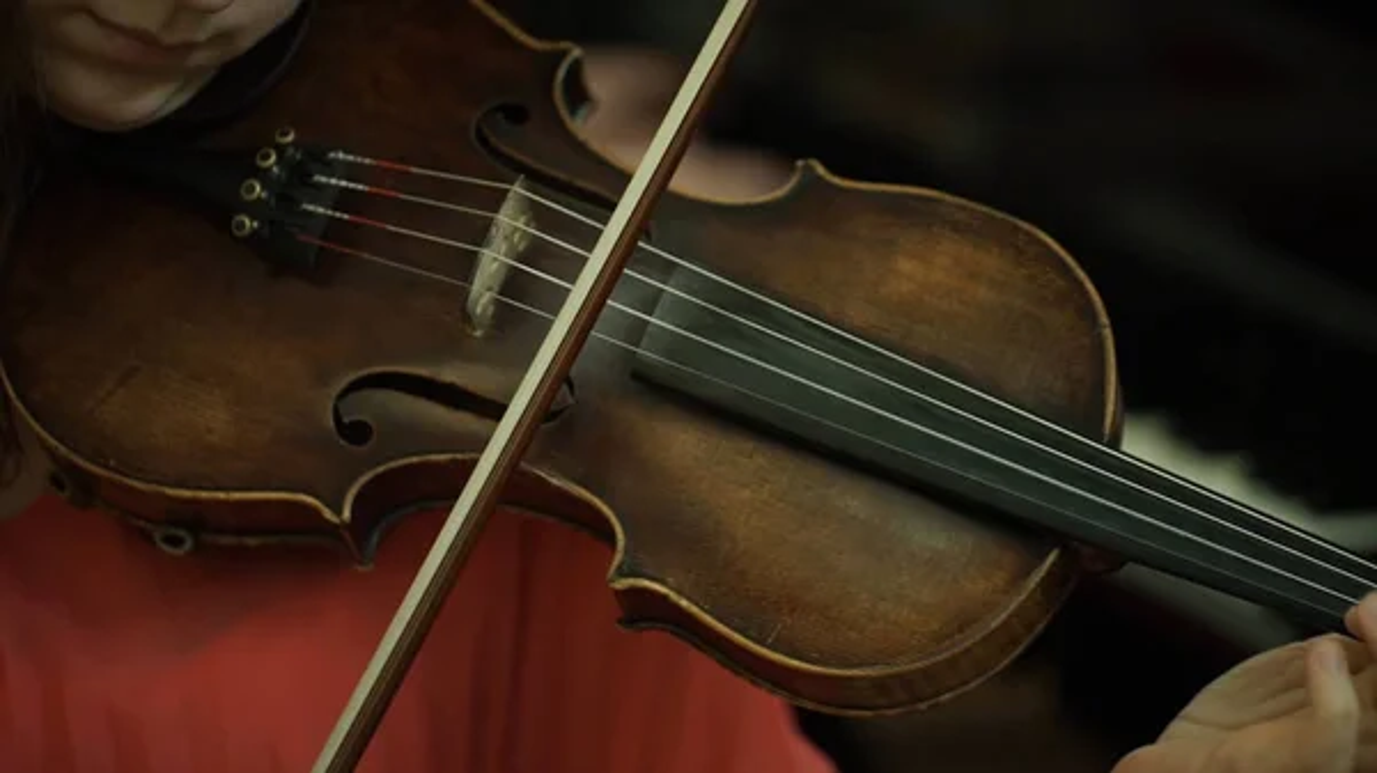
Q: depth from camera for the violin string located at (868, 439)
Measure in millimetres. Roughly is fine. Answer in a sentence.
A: The camera is 591 millimetres from the violin string located at (868, 439).
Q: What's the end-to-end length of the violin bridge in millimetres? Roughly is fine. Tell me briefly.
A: Roughly 44 millimetres at its longest.
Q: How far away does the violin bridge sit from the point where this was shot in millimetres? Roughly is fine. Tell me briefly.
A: Estimated at 626 millimetres.
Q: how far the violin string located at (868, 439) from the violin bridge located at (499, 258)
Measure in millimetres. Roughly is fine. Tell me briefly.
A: Around 113 millimetres.
